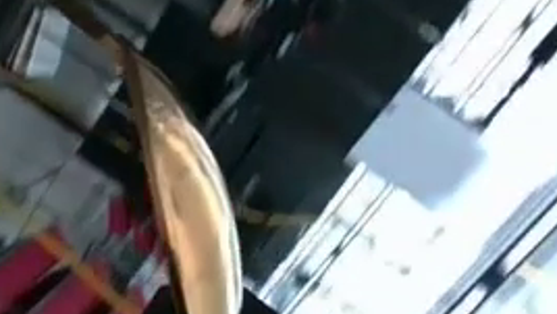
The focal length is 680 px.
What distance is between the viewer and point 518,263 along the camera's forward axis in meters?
3.59

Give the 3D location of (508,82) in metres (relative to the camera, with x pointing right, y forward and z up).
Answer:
(1.045, 3.488, 0.344)

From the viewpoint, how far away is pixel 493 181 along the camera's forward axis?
3.58 meters

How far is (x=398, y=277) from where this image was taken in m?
3.73

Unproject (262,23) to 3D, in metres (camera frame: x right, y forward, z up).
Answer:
(-0.071, 2.584, 0.494)

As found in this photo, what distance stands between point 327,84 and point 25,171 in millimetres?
1733

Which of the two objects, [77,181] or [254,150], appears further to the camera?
[77,181]

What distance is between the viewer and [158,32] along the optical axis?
270.6 cm

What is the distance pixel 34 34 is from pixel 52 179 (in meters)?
1.71

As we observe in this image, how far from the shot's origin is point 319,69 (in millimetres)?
3650

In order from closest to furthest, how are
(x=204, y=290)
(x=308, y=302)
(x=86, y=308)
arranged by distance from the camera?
(x=204, y=290) → (x=86, y=308) → (x=308, y=302)

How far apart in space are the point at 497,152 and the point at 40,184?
248.0cm

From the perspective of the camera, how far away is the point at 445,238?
12.011 ft

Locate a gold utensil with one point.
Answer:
[177, 202]

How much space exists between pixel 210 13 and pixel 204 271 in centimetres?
232.5

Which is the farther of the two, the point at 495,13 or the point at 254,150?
the point at 495,13

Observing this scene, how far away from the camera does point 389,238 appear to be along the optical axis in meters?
3.71

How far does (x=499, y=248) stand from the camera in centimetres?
358.8
